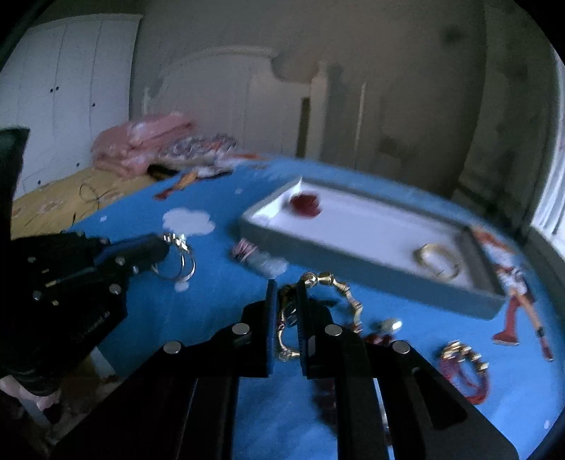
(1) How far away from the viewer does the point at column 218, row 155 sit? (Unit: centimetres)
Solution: The point at column 218, row 155 sits about 80.6 centimetres away.
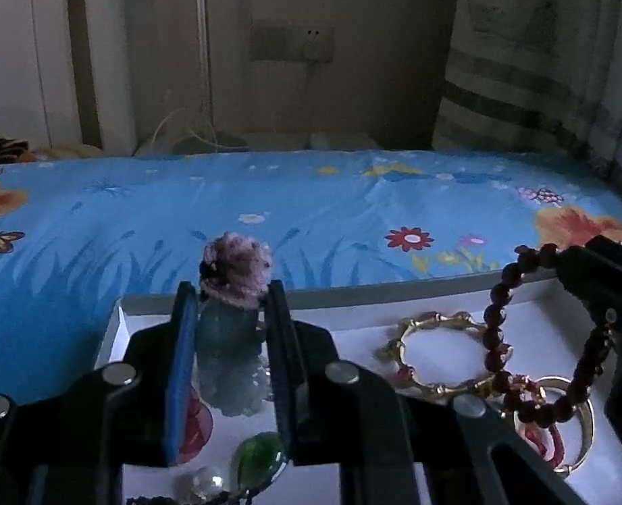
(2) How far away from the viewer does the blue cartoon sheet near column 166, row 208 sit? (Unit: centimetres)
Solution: The blue cartoon sheet near column 166, row 208 sits about 33.6 centimetres away.
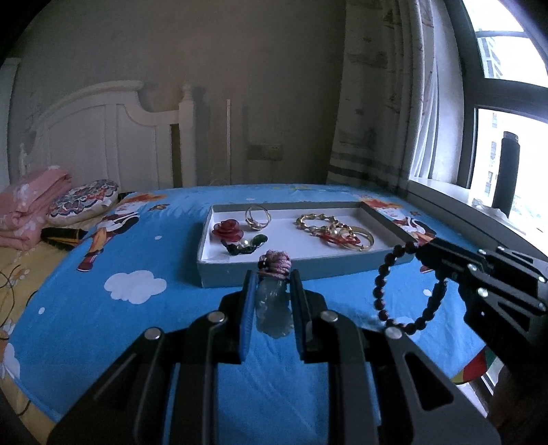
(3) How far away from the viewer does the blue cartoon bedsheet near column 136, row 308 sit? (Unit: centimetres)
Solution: The blue cartoon bedsheet near column 136, row 308 sits about 17.4 centimetres away.
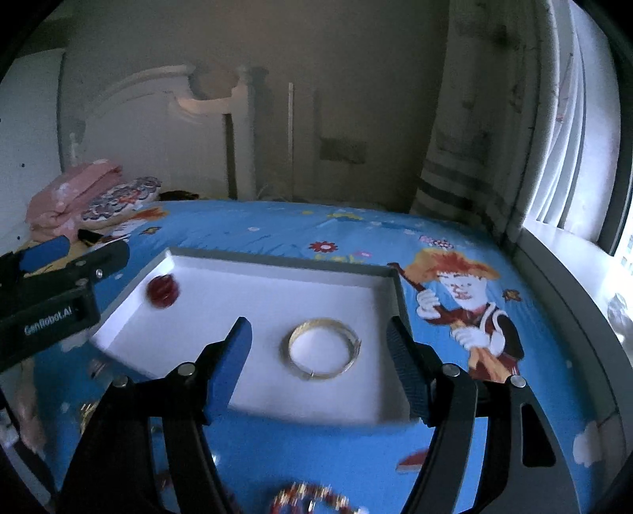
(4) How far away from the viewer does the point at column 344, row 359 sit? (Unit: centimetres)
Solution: The point at column 344, row 359 sits about 19.6 centimetres away.
